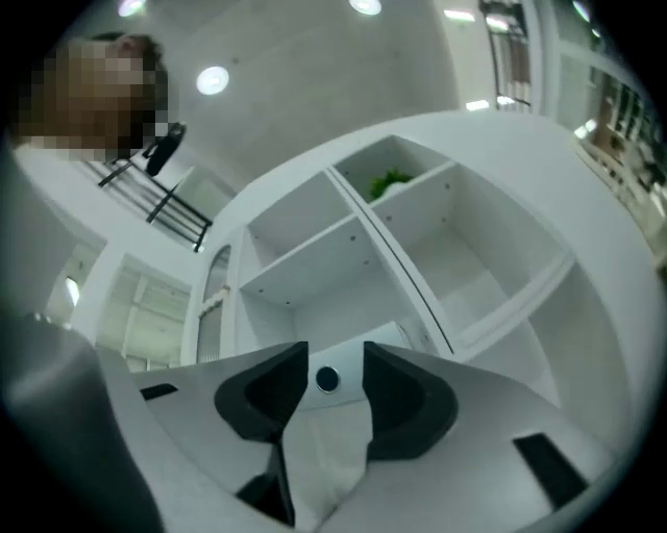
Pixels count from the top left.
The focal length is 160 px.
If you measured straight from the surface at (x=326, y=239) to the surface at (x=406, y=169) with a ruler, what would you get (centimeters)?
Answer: 45.1 centimeters
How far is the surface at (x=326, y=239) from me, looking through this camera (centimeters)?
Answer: 37.2 centimeters
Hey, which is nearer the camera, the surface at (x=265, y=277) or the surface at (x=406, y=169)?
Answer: the surface at (x=265, y=277)
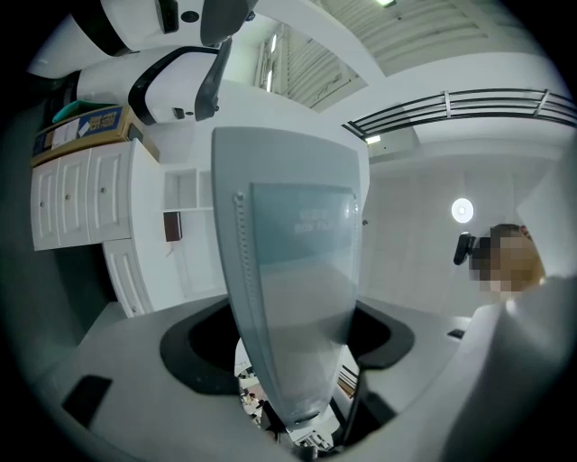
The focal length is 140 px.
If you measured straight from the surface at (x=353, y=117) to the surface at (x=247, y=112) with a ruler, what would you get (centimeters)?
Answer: 142.3 centimeters
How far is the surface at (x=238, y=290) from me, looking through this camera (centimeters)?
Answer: 6.0 centimeters
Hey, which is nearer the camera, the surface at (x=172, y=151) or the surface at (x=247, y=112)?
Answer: the surface at (x=172, y=151)
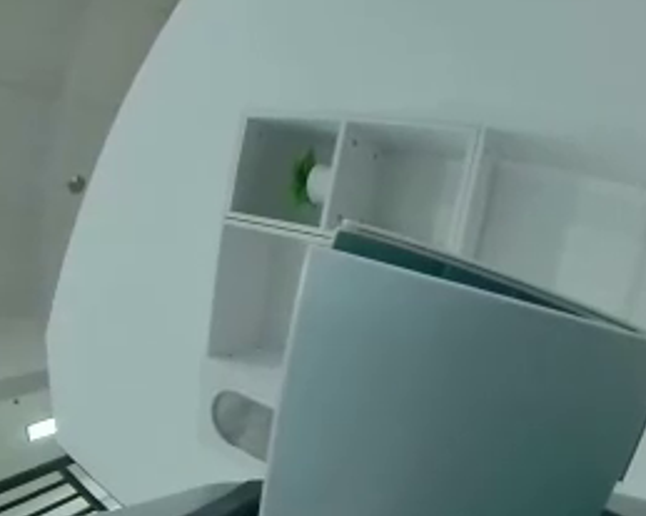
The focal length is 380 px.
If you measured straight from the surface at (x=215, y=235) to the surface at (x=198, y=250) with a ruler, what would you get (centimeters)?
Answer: 10.9 centimeters
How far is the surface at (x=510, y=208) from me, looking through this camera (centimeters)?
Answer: 88.5 centimeters
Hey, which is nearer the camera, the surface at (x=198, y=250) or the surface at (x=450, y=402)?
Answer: the surface at (x=450, y=402)
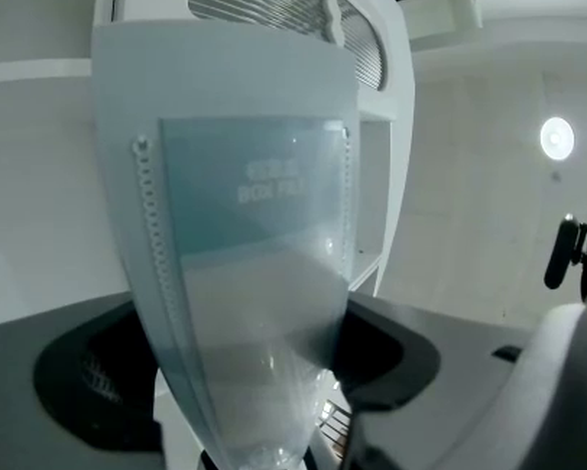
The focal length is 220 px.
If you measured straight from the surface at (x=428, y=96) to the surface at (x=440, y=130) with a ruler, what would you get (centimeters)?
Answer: 55.3 centimeters
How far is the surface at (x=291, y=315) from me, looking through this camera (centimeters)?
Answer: 8.2 centimeters
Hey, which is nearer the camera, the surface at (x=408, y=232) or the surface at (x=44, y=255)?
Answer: the surface at (x=44, y=255)
